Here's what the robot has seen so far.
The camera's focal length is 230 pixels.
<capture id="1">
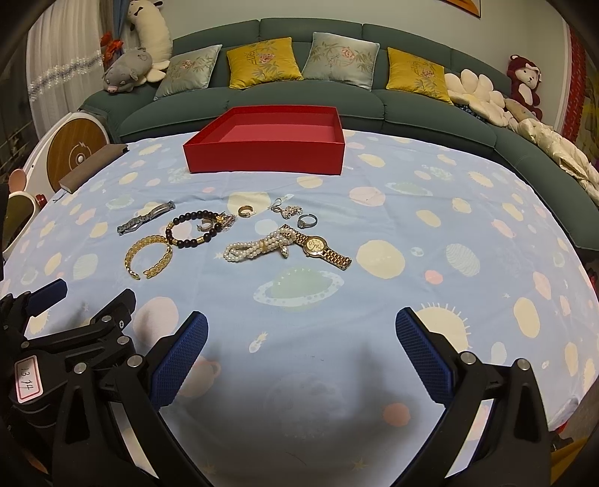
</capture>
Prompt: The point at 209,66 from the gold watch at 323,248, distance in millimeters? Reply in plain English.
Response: About 1487 millimetres apart.

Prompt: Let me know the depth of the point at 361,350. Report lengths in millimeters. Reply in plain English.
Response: Close to 149 millimetres.

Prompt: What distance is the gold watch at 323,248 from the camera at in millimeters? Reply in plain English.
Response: Roughly 215 millimetres from the viewpoint.

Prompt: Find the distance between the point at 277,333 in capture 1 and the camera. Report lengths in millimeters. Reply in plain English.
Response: Estimated at 160 millimetres.

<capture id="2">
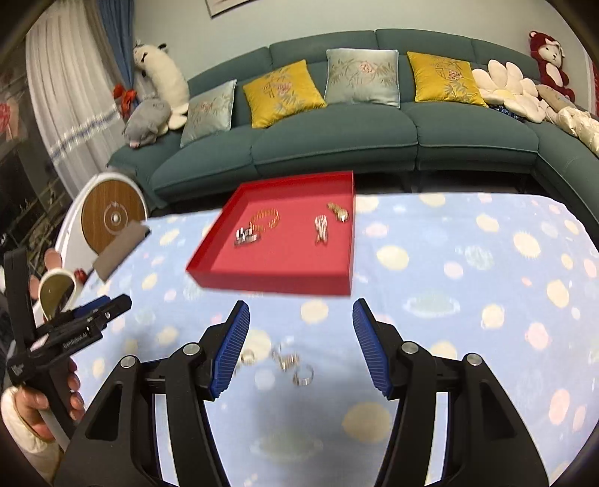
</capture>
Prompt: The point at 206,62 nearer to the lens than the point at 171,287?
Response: No

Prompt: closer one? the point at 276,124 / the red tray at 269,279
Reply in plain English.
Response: The red tray at 269,279 sits closer.

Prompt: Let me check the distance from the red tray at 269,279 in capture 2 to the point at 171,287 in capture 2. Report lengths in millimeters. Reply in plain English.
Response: It comes to 217 millimetres.

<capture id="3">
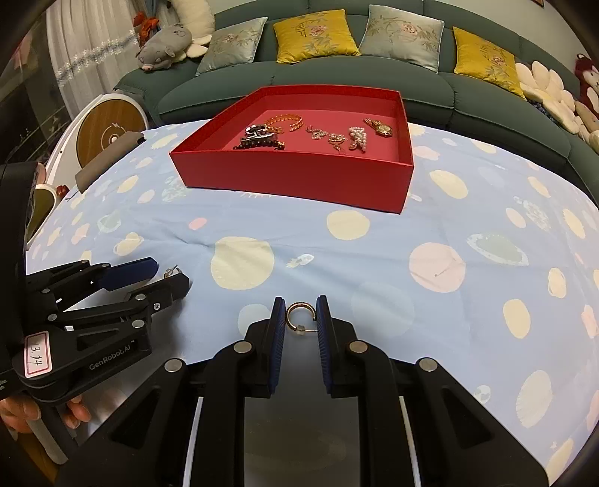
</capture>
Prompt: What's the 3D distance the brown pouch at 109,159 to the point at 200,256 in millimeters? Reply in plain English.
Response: Straight line: 451 millimetres.

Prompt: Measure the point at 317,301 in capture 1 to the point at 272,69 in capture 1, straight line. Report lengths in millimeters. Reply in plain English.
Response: It's about 1328 millimetres.

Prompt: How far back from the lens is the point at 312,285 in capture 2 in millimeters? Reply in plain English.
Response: Close to 271 millimetres.

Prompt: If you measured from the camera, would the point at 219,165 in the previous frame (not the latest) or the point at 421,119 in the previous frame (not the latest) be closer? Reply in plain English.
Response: The point at 421,119 in the previous frame (not the latest), it seems.

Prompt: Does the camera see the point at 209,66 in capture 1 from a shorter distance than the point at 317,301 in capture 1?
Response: No

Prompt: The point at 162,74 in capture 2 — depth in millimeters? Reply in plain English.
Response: About 1227 millimetres.

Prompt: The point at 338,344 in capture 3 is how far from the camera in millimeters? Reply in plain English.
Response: It's roughly 80 millimetres from the lens.

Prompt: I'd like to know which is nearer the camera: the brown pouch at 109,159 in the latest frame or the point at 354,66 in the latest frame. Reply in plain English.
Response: That would be the brown pouch at 109,159 in the latest frame.

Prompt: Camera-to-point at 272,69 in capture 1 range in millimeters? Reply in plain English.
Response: Maybe 1016 millimetres.

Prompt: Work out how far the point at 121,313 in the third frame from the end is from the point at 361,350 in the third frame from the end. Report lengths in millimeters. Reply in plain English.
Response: About 166 millimetres apart.

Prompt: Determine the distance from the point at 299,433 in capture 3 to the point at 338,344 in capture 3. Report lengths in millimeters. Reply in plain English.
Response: 69 millimetres or so.

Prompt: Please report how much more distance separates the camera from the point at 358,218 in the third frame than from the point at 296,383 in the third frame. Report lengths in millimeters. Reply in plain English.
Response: Looks like 71 millimetres.

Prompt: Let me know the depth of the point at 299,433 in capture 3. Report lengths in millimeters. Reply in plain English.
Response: The camera is 94 millimetres from the point at 299,433 in capture 3.

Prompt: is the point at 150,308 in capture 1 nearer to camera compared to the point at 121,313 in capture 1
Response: No

